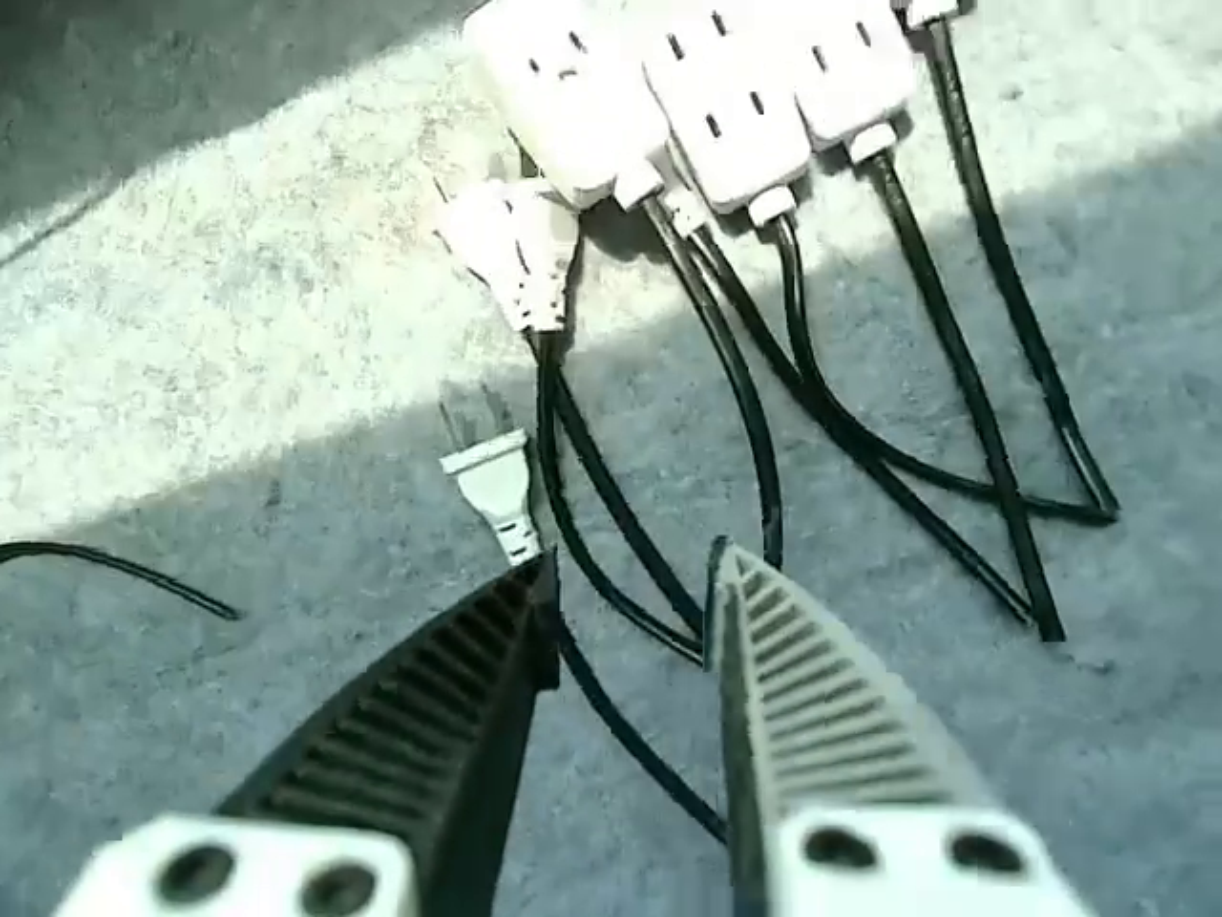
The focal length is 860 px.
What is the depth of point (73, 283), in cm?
25.6
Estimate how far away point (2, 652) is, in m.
0.265
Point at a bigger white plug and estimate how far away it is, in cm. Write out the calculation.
Pixel: (566, 85)
Opposite edges: (510, 129), (638, 65)
Span in pixels = sqrt((638 - 510)**2 + (129 - 65)**2) = 143 px
Actual span ~ 3.7 cm
Distance = focal length * actual span / span in pixels = 860 * 3.7 / 143 = 22.3 cm
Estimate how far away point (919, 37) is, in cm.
22.3
